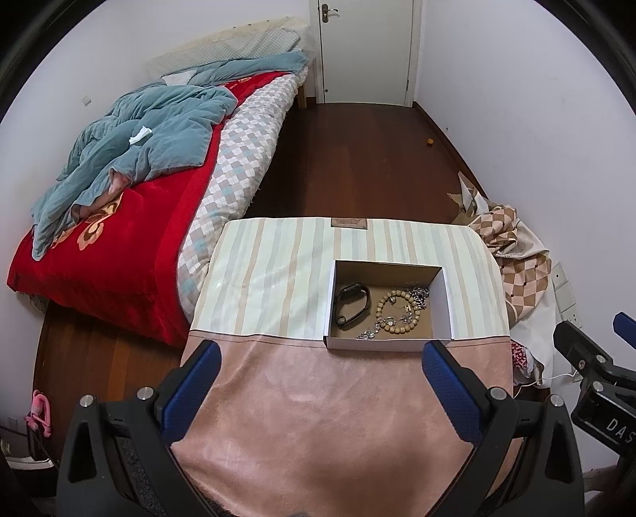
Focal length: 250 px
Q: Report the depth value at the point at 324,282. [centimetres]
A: 42.4 cm
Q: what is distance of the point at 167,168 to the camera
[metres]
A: 0.557 m
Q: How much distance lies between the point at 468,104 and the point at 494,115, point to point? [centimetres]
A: 29.3 cm
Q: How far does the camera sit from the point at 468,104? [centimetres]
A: 101.6 cm
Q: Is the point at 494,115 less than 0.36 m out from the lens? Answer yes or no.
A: no
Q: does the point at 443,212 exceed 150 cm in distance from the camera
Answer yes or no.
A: no
